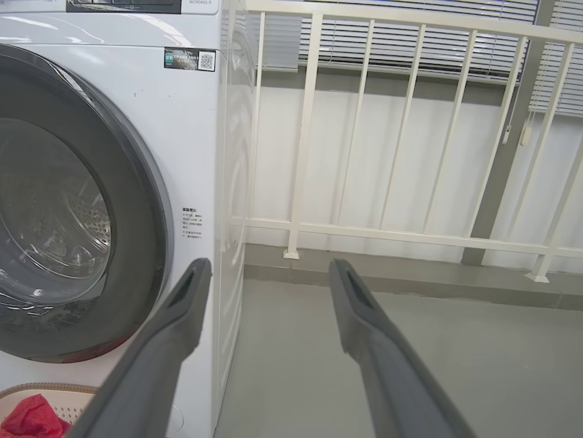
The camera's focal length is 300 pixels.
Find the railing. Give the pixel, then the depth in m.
column 306, row 121, 1.19 metres
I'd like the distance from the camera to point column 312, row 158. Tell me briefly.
Depth: 1.32 metres.
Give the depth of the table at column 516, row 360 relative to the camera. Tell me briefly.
I don't see any table in this image.
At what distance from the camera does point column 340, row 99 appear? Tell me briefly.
Roughly 1.27 metres from the viewpoint.
